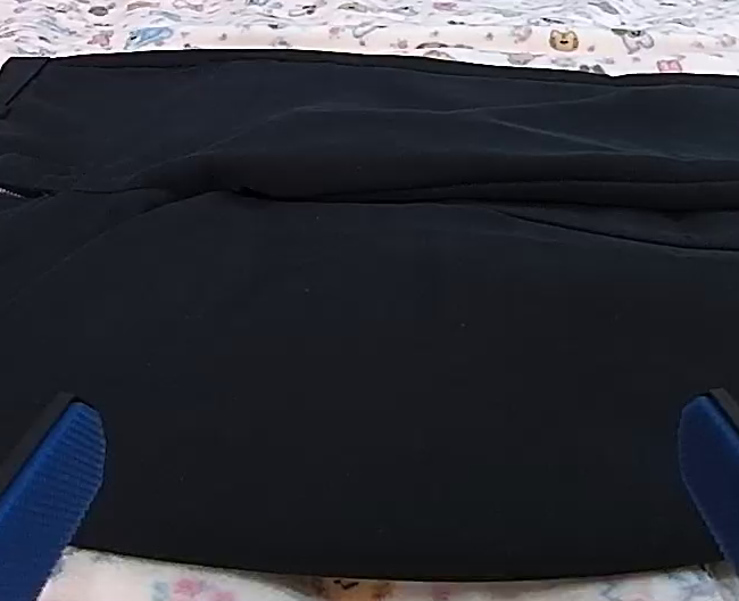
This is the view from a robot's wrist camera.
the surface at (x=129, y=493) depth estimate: 17.5cm
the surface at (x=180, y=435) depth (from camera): 19.2cm
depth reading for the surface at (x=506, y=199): 30.6cm
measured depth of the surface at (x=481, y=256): 25.9cm
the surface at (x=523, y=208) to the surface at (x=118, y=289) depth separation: 5.0cm
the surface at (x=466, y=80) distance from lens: 43.3cm
